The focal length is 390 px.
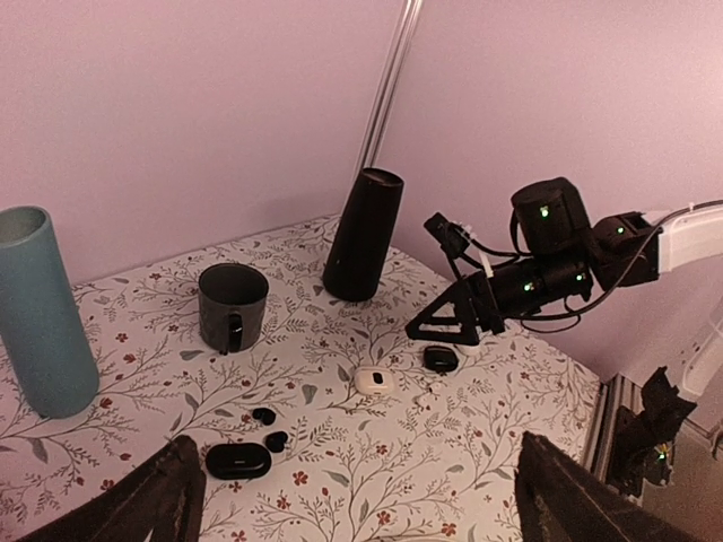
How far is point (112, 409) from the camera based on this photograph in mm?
349

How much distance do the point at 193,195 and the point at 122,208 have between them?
12.7 cm

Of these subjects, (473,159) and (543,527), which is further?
(473,159)

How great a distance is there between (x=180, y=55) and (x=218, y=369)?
0.432m

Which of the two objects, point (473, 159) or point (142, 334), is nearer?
point (142, 334)

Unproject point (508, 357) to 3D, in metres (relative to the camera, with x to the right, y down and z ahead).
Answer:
(0.264, 0.160, 0.627)

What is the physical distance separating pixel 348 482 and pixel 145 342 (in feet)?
1.014

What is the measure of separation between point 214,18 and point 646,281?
0.642m

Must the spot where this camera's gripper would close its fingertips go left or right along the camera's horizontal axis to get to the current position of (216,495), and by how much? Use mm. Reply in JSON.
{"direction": "left", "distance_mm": 138}

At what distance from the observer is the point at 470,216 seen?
793mm

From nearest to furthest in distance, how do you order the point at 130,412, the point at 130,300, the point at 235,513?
the point at 235,513 → the point at 130,412 → the point at 130,300

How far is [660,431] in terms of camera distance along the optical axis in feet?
1.317

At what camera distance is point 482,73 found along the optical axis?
686 millimetres

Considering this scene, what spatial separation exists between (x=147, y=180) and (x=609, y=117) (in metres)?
0.784

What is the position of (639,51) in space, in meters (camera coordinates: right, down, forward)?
(0.499, -0.380, 0.481)

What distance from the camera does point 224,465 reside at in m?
0.323

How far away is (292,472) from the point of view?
359 mm

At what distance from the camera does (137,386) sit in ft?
1.266

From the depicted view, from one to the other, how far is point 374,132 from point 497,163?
30.1cm

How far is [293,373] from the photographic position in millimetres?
482

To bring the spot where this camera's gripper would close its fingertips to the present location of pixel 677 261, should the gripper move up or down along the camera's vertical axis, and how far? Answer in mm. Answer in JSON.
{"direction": "up", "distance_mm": 57}

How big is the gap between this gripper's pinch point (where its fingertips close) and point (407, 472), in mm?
355

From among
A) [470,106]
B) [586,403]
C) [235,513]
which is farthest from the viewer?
[470,106]

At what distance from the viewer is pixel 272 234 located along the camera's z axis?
2.545 ft

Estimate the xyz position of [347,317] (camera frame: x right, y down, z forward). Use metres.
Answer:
(-0.017, 0.083, 0.611)

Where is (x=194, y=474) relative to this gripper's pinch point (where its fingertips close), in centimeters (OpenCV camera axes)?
(-4.5, 0.6, -0.5)

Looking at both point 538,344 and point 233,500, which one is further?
point 538,344
